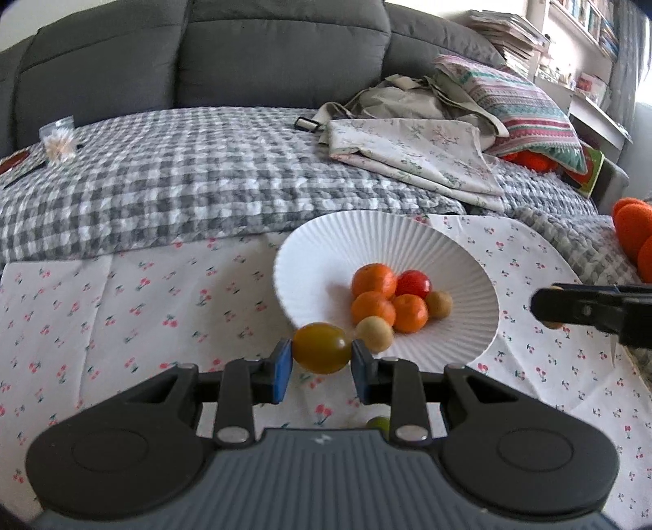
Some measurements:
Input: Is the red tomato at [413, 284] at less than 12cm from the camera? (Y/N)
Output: N
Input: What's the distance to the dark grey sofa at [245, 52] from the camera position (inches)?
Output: about 24.5in
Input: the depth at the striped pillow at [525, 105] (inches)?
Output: about 20.1in
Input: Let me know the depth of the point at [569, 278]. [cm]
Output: about 32.5cm
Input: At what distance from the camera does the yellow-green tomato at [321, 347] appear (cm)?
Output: about 13.9cm
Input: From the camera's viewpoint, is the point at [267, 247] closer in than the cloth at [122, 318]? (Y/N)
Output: N
